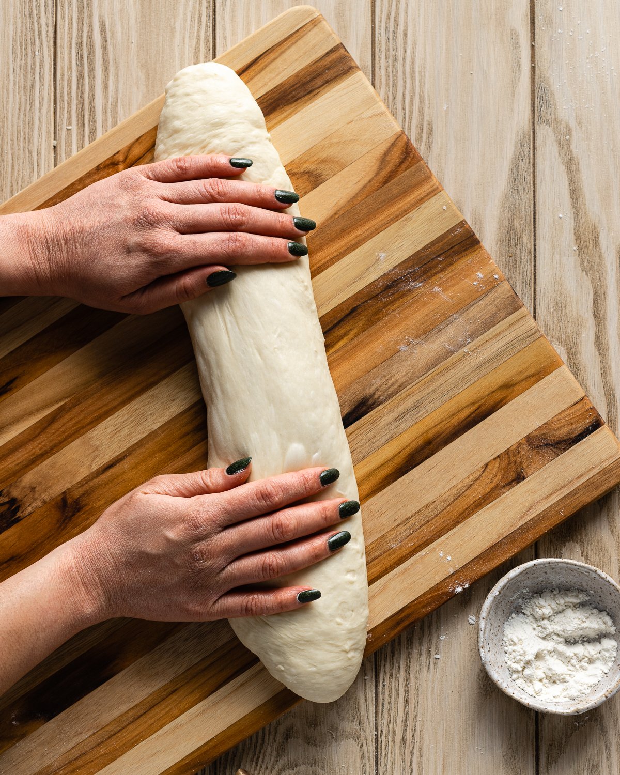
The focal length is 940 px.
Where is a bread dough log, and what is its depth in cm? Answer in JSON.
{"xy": [271, 393], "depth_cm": 56.1}
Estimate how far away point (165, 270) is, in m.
0.566
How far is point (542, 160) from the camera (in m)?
0.641
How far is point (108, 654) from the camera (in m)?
0.611
